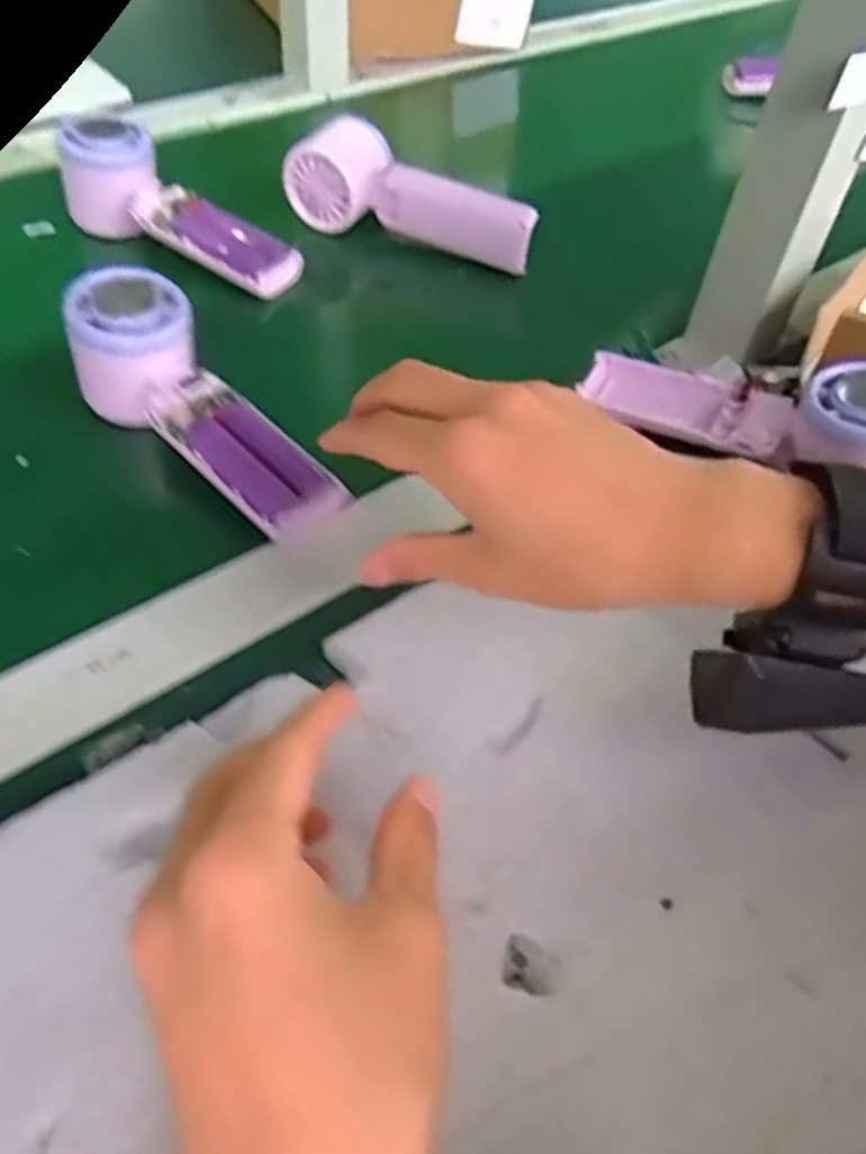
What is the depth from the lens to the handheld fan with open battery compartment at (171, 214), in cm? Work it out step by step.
Edge pixels: (59, 128), (273, 300)
Actual size across the view ≈ 16.7 cm
Size in pixels = √((273 − 59)² + (300 − 128)²) = 275 px
Focal length ≈ 830 px
Depth = focal length × actual size ÷ size in pixels = 830 × 16.7 ÷ 275 = 50.4 cm
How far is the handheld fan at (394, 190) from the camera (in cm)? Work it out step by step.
Edge pixels: (283, 159), (538, 221)
Actual size across the view ≈ 16.6 cm
Size in pixels = √((538 − 283)² + (221 − 159)²) = 262 px
Depth = focal length × actual size ÷ size in pixels = 830 × 16.6 ÷ 262 = 52.6 cm
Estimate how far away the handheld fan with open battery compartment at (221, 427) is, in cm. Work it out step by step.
Edge pixels: (79, 275), (297, 536)
Actual size across the view ≈ 16.2 cm
Size in pixels = √((297 − 79)² + (536 − 275)²) = 340 px
Depth = focal length × actual size ÷ size in pixels = 830 × 16.2 ÷ 340 = 39.5 cm
